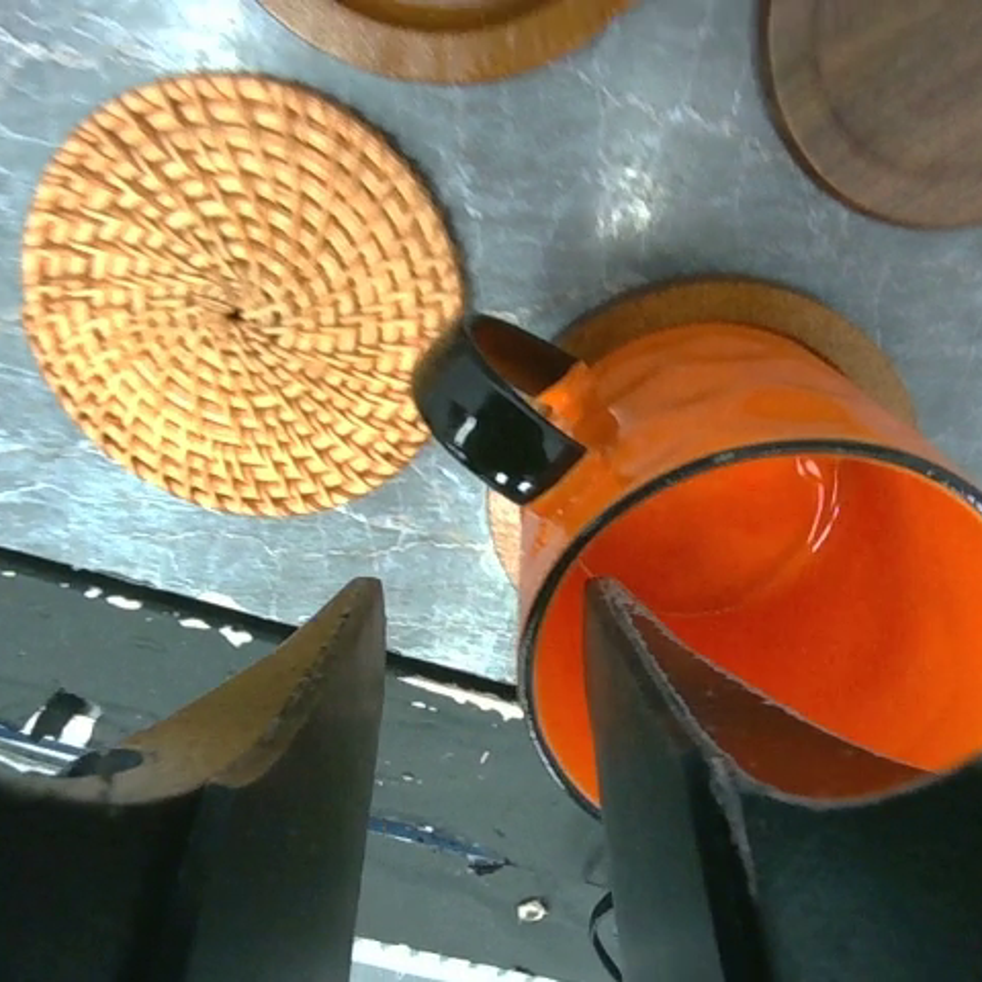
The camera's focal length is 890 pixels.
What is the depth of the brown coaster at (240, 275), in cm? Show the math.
Physical span ≈ 10.6 cm
Edge pixels: (179, 494), (294, 86)
Span in the image = √((294 - 179)² + (494 - 86)²) = 424 px
Distance from the camera = focal length · physical span / span in the image = 890 · 10.6 / 424 = 22.2 cm
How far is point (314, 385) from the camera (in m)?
0.22
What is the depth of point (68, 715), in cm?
27.2
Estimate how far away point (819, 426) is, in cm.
13.4
